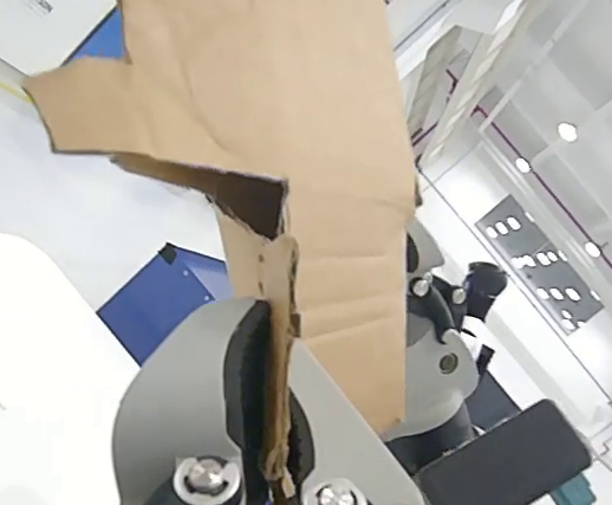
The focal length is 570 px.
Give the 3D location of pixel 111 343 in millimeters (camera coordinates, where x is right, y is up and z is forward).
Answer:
(-258, -119, 731)

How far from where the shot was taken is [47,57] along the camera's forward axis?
4.248 m

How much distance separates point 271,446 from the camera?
0.383ft

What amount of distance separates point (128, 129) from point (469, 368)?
9.93 inches

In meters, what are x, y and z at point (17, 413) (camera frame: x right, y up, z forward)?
(-0.255, -0.139, 0.467)

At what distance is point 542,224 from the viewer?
268.22 inches

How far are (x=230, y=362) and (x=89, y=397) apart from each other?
1.766 ft

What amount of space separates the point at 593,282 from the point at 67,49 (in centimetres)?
587.3

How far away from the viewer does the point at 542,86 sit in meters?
5.888

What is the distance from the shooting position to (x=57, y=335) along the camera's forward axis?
63.2 cm

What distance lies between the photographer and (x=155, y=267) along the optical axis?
0.840 metres

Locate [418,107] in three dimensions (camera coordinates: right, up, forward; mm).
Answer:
(1266, 1611, 6830)

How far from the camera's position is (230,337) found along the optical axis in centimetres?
11.6

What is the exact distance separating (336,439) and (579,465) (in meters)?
0.154

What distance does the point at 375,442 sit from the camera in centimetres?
10.4

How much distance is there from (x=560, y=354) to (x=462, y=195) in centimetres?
218.7

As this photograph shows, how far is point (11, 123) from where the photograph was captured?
3.535 m
